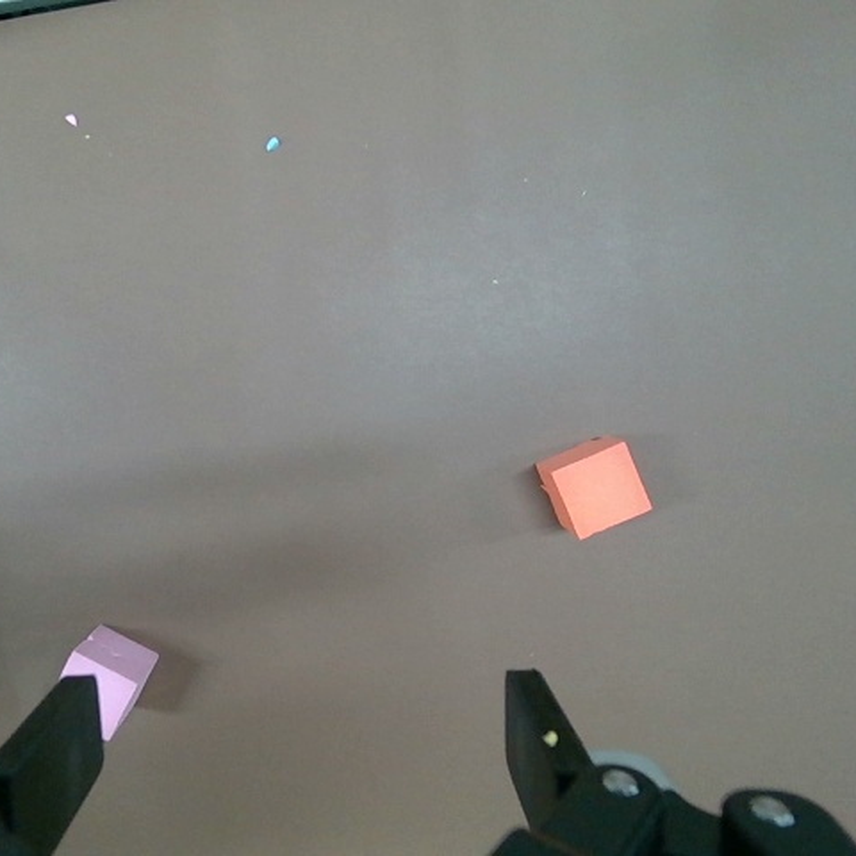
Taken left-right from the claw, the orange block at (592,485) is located 20.3 centimetres to the right.
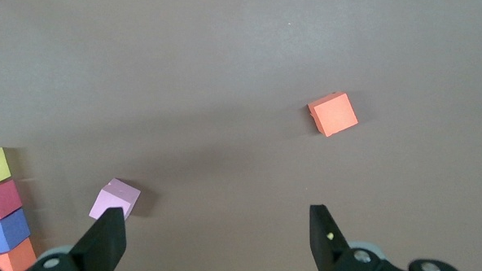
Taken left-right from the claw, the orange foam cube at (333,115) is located 18.2 centimetres to the right.
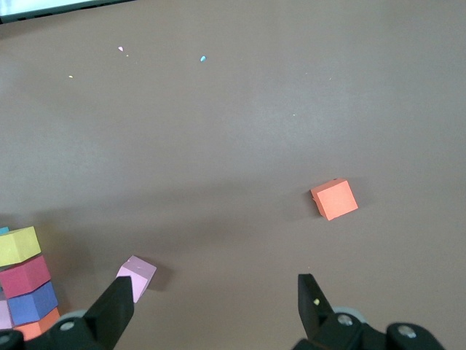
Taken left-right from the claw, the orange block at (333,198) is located 20.3 centimetres to the right.
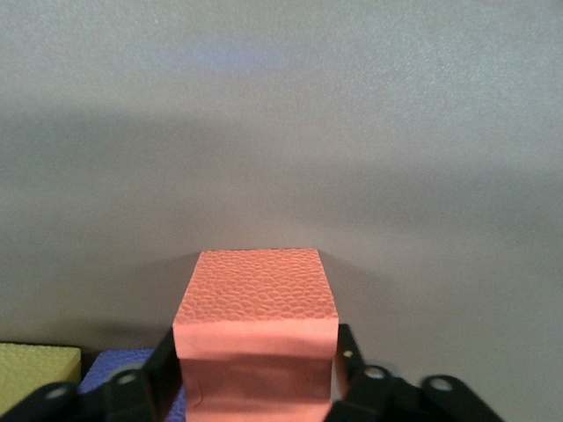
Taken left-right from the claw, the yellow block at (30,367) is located 12.3 centimetres to the left.
